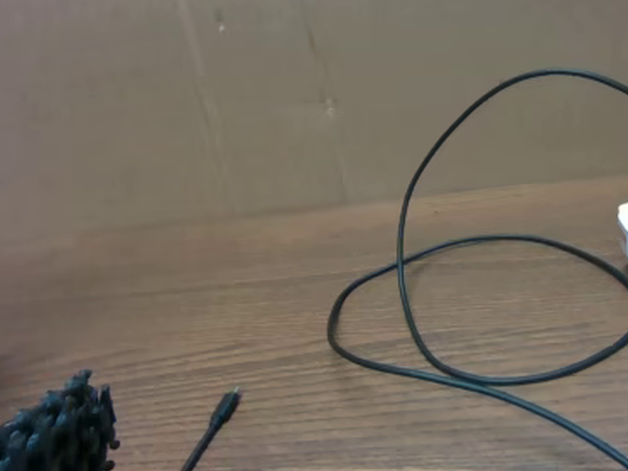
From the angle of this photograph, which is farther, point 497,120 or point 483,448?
point 497,120

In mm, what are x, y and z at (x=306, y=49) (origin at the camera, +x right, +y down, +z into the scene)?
(-7, -203, 599)

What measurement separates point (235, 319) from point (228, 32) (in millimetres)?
321

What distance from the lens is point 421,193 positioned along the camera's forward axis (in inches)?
24.99

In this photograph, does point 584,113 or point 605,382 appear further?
point 584,113

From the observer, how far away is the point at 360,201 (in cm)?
66.0

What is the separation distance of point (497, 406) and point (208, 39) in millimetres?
495

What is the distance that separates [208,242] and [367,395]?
35.1 cm

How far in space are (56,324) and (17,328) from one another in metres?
0.044

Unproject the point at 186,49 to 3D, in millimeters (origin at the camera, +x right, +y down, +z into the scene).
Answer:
(-142, -211, 637)

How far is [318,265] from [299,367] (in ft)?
0.490

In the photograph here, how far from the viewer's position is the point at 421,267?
49.3cm

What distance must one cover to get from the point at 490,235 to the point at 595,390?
215 millimetres

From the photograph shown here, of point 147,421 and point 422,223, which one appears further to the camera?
point 422,223

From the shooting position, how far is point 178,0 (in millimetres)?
615

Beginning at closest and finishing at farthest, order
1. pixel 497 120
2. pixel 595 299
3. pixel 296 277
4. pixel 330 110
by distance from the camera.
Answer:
pixel 595 299
pixel 296 277
pixel 497 120
pixel 330 110

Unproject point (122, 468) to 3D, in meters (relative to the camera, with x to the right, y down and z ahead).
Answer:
(-0.119, 0.147, 0.371)

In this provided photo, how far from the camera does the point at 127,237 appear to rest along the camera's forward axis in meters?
0.740

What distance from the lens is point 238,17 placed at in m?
0.604

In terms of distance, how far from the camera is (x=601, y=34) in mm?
506

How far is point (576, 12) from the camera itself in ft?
1.655

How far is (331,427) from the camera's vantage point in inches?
13.85

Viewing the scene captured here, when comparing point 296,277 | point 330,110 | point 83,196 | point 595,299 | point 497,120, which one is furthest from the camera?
point 83,196
